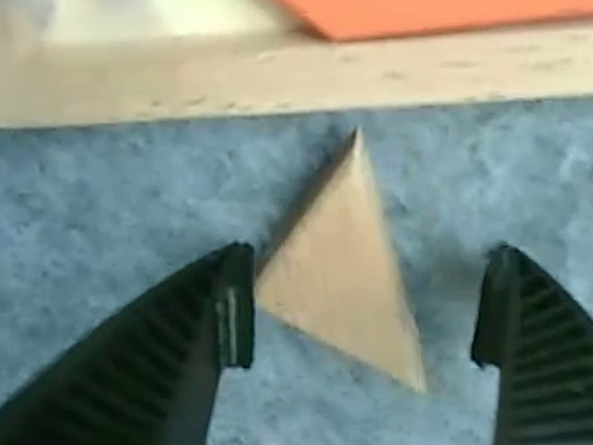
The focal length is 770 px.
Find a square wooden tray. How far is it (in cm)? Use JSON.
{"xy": [420, 70], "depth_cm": 10.0}
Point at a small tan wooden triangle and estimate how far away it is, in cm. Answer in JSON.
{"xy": [343, 282], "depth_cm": 12.0}
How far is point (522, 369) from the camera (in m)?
0.094
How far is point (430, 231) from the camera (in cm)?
12.2
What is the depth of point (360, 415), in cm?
14.2
